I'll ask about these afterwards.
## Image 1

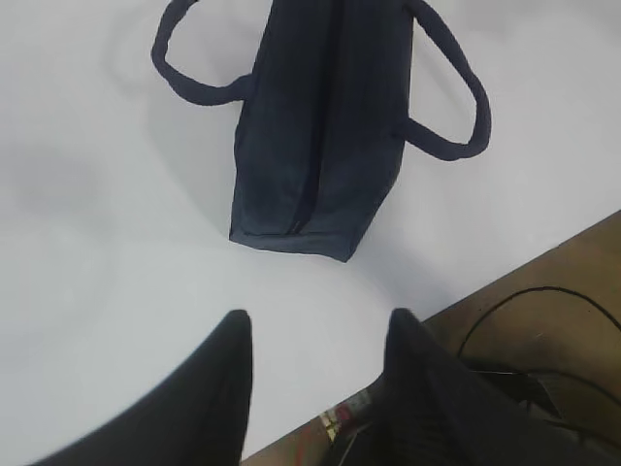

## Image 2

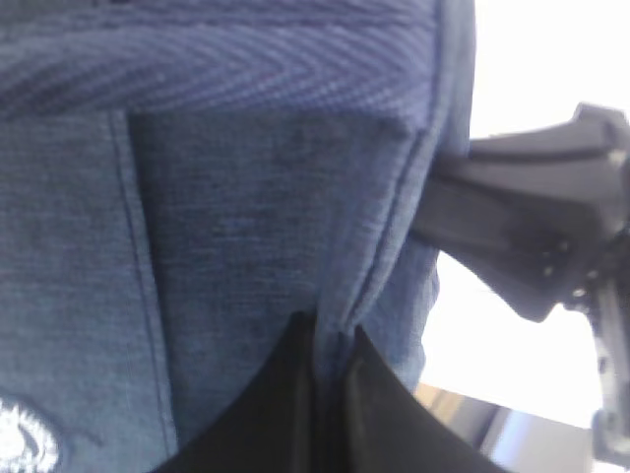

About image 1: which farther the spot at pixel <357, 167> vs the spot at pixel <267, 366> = spot at pixel <267, 366>
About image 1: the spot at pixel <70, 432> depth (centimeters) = 44.1
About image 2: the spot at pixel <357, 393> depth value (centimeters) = 8.2
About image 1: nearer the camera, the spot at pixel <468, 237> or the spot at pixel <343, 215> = spot at pixel <343, 215>
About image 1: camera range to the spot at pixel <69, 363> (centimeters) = 45.8
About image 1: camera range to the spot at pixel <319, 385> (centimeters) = 46.6
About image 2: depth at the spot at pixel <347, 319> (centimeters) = 10.9
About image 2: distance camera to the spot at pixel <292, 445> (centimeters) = 6.7
